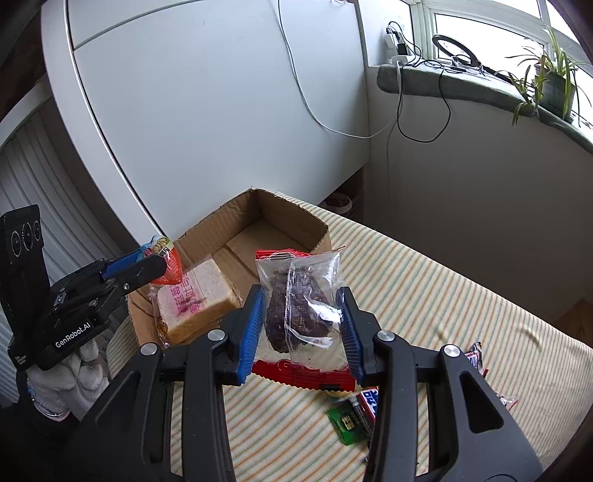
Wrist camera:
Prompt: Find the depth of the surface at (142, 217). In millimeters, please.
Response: 276 mm

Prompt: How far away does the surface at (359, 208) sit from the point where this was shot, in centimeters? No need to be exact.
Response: 85 cm

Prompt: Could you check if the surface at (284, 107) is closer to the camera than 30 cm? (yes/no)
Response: no

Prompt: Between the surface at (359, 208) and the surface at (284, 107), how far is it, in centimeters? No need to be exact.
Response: 55 cm

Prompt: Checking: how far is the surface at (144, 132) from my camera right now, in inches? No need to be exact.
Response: 9 in

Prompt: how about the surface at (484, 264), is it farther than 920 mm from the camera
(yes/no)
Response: no

